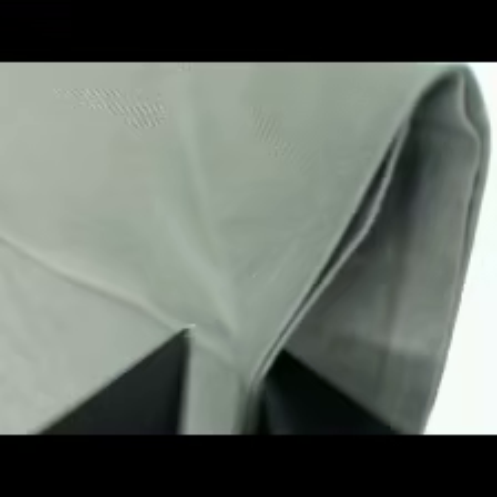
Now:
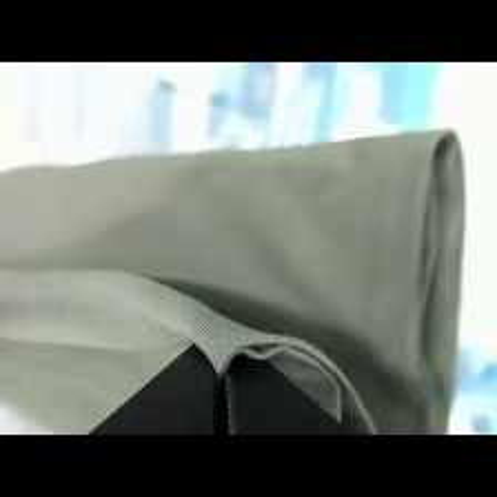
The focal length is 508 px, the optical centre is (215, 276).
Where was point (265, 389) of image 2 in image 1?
on the gripper
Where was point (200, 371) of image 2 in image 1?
on the gripper
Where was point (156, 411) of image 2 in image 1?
on the gripper
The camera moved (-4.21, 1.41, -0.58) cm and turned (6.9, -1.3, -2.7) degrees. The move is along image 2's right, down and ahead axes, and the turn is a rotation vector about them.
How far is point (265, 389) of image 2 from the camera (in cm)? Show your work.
Same point in image 1: it moves with the camera, so can't triangulate
Depth by eye: about 14.3 cm
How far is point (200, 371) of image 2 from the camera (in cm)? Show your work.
Same point in image 1: it moves with the camera, so can't triangulate
Depth by eye: about 15.2 cm
